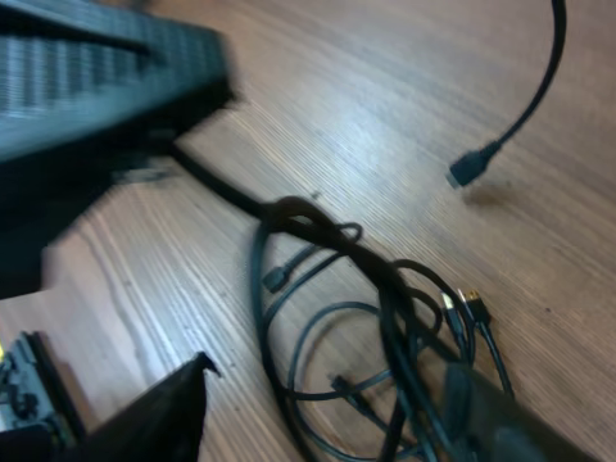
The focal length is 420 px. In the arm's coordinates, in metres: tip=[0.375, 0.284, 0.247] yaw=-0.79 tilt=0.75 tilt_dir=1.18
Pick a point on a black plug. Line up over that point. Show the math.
Black plug: at (467, 168)
Where the gripper would land: (442, 350)
Offset right in the image ~ 0.030 m
Offset up in the image ~ 0.134 m
Image right, in the arm's axes = (cos(yaw), sin(yaw)) = (cos(-0.79), sin(-0.79)) = (0.704, -0.710)
Image up, in the arm's axes = (-sin(yaw), cos(yaw)) = (0.710, 0.704)
Move = offset right * image right + offset up * image up = 0.030 * (0.704, -0.710) + 0.134 * (0.710, 0.704) = (0.116, 0.073) m
Target = tip + move = (0.375, 0.284) + (0.116, 0.073) = (0.491, 0.357) m
Distance to move = sqrt(0.116**2 + 0.073**2) = 0.137 m
Lined up before moving (within 0.02 m)? 0.137 >= 0.02, so no
